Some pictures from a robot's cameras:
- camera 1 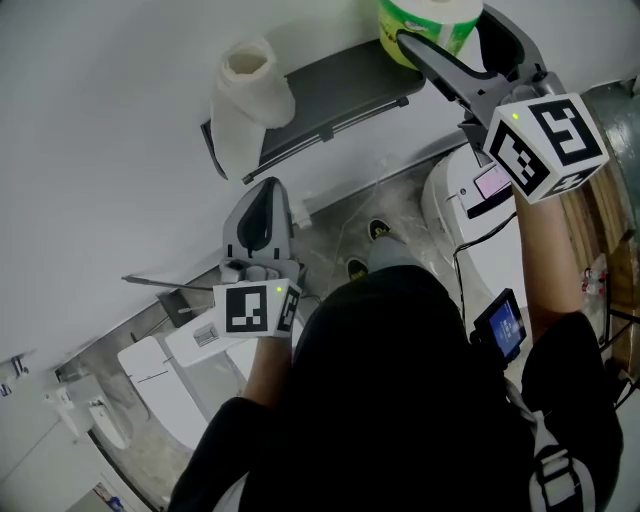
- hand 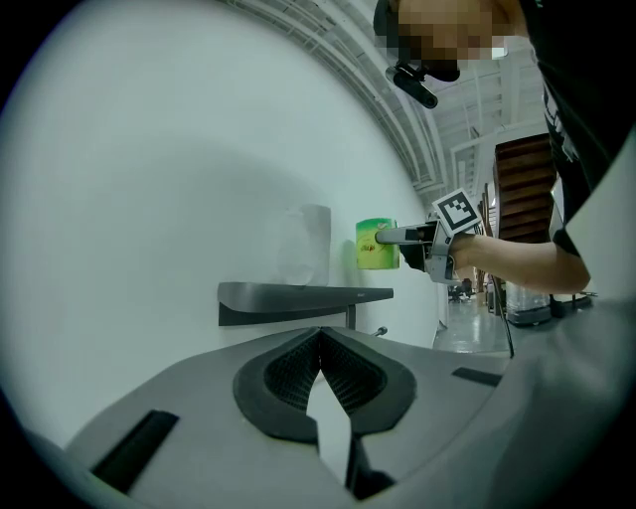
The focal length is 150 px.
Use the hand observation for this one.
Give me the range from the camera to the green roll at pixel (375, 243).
28.4 cm
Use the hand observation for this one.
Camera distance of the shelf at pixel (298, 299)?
11.9 cm
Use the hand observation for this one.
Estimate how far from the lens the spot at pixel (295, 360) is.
7.3 cm
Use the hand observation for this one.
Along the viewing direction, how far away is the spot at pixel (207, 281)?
14.6 cm
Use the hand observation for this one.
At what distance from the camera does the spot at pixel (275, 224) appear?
22.3 cm
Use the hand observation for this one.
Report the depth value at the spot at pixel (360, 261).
30.2 cm
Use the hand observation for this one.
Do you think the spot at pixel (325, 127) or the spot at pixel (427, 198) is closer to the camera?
The spot at pixel (325, 127)
